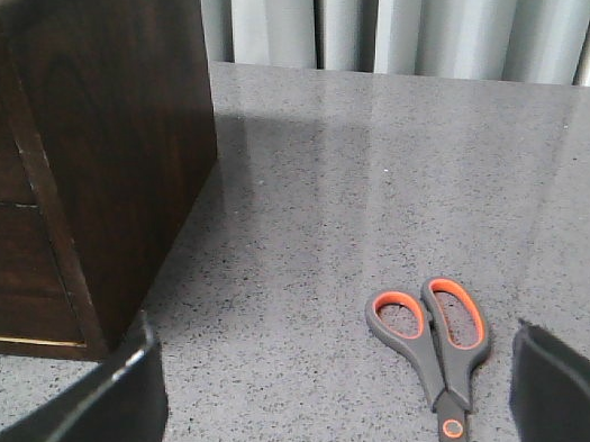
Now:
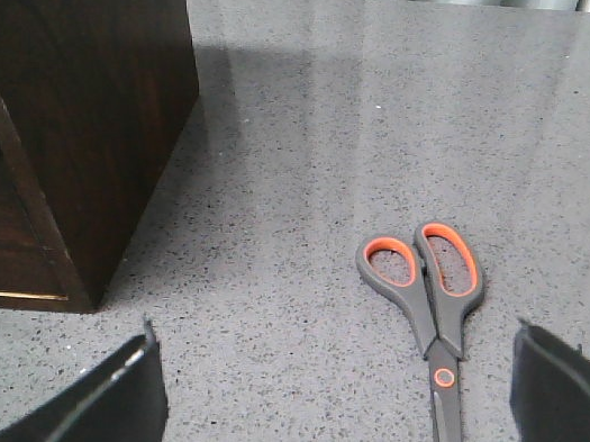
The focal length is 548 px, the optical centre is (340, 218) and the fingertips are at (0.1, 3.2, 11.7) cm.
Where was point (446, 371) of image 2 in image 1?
[454, 422]
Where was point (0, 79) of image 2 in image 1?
[44, 134]
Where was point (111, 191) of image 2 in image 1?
[134, 243]
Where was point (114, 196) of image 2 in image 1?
[135, 248]
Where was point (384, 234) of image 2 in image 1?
[393, 289]
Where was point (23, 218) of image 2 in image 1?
[51, 264]
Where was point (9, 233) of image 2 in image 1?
[37, 278]
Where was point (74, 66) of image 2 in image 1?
[108, 127]
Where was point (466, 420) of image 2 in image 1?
out of view
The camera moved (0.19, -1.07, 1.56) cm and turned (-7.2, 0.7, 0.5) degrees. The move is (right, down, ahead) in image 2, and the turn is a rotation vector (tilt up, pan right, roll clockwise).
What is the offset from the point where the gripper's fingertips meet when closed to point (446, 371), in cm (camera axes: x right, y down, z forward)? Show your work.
In image 1: (454, 422)
Lens distortion: small
Without the rotation = (454, 422) rotated by (7.2, -0.7, -0.5) degrees = (444, 345)
Parallax in y = 345 − 371 = -26 px
Pixels from centre = 345 − 218 = 127 px
Depth = (focal length × move down − pixels from centre × move ahead) / parallax = (548 × (-1.07) − 127 × 1.56) / (-26) = (-586.36 − 198.12) / (-26) = -784.48 / (-26) = 30.2 cm
Right of the camera = (x − centre x) × depth / focal length = (446 − 340) × 30.2 / 548 = 5.8 cm
Down from the camera = (y − centre y) × depth / focal length = (371 − 218) × 30.2 / 548 = 8.4 cm
From the fingertips = (right, down, depth) − fingertips = (5.8, 8.4, 30.2) − (0.1, 3.2, 11.7) = (5.7, 5.2, 18.5) cm
Would the fingertips close on that exact spot? no
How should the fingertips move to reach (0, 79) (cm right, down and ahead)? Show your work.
In image 1: (44, 134)
Lens distortion: small
Without the rotation = (44, 134) rotated by (7.2, -0.7, -0.5) degrees = (26, 64)
Parallax in x = 26 − 0 = 26 px
Pixels from centre = 26 − 340 = -314 px
Depth = (focal length × move right − pixels from centre × move ahead) / parallax = (548 × 0.19 − (-314) × 1.56) / 26 = (104.12 − (-489.84)) / 26 = 593.96 / 26 = 22.8 cm
Right of the camera ≈ -14.0 cm
Down from the camera ≈ -5.7 cm
From the fingertips = (right, down, depth) − fingertips = (-14.0, -5.7, 22.8) − (0.1, 3.2, 11.7) = (-14.1, -8.9, 11.1) cm
Would the fingertips close on that exact spot? no
